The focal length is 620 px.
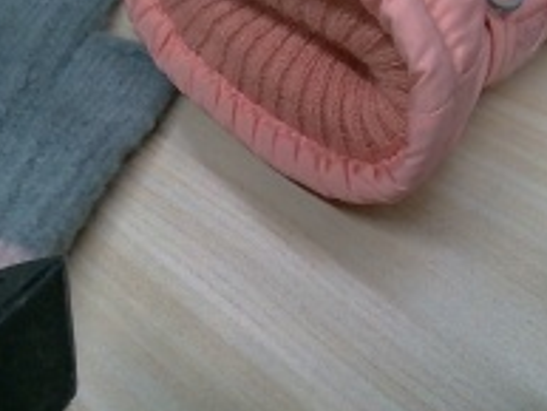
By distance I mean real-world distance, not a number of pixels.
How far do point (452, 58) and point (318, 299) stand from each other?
5.5 cm

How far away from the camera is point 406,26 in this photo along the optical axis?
9.9 cm

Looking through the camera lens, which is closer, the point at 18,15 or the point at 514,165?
the point at 514,165

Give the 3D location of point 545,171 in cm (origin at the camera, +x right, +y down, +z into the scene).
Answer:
(6.4, -0.8, 14.1)

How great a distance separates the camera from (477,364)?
11.9cm

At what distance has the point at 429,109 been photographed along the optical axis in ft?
0.338

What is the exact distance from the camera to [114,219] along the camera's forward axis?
0.143m

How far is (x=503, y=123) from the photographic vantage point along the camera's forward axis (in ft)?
0.488

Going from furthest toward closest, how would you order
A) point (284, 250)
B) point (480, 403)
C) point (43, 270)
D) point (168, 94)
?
point (168, 94) → point (284, 250) → point (480, 403) → point (43, 270)

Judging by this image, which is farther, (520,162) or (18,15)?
(18,15)

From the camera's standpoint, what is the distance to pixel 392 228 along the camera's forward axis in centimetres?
13.7

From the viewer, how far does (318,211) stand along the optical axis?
0.460ft

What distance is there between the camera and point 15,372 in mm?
72

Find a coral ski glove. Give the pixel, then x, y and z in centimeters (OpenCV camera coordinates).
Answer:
(338, 49), at (1.3, -3.1, 12.6)

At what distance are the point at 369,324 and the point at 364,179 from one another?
0.098 feet

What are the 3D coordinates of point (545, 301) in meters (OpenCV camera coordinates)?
(0.057, 0.020, 0.125)

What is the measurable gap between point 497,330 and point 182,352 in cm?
6.4

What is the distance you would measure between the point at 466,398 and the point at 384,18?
0.072 metres
